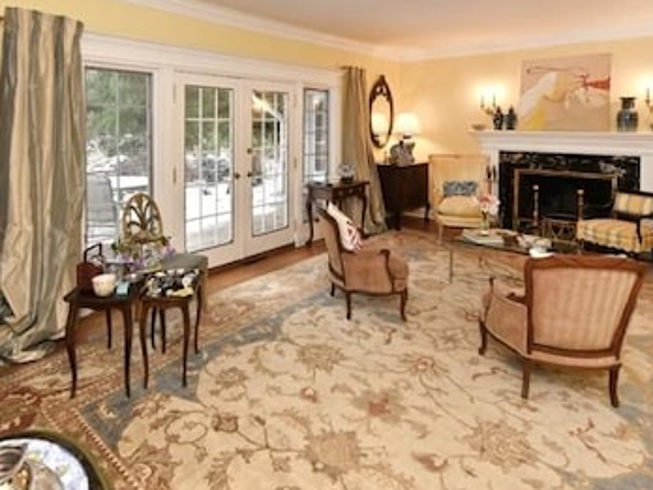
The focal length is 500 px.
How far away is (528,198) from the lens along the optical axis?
7.19 metres

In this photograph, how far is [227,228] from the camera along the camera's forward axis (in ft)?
18.6

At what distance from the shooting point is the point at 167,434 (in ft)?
8.23

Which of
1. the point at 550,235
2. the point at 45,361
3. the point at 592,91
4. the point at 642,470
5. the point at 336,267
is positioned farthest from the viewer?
the point at 592,91

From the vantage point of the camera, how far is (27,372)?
10.1 feet

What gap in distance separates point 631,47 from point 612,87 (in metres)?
0.46

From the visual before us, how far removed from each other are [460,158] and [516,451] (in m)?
4.94

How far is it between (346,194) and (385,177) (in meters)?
1.01

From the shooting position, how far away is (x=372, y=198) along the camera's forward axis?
7.44 metres

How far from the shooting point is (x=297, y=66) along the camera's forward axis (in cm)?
621

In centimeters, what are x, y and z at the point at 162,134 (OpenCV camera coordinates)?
(-158, -106, 465)

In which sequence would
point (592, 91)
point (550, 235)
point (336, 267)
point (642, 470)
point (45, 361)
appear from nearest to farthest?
point (642, 470) < point (45, 361) < point (336, 267) < point (550, 235) < point (592, 91)

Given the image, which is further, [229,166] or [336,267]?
[229,166]

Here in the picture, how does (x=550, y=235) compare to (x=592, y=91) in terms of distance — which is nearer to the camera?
(x=550, y=235)

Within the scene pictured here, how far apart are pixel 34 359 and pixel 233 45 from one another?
3.66m

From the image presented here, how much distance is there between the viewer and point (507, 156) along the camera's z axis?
724 centimetres

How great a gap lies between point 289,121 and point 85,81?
2799mm

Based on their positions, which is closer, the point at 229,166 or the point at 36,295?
the point at 36,295

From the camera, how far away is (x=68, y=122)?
364cm

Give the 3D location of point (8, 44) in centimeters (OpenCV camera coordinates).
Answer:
(-226, -142, 335)

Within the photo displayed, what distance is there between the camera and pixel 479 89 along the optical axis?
24.6 ft

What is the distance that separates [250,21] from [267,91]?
831 mm

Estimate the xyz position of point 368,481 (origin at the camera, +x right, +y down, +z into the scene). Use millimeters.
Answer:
(170, 1028, 2251)
